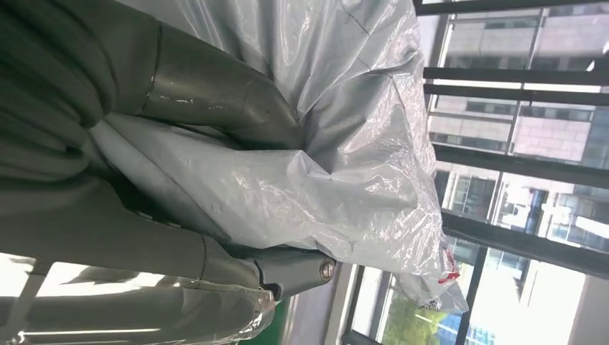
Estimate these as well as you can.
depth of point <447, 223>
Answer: 289.7 centimeters
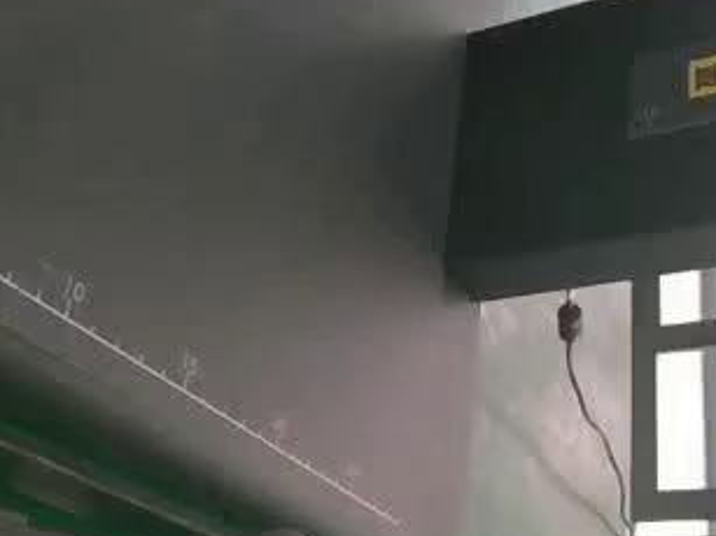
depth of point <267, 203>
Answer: 36.5 centimeters
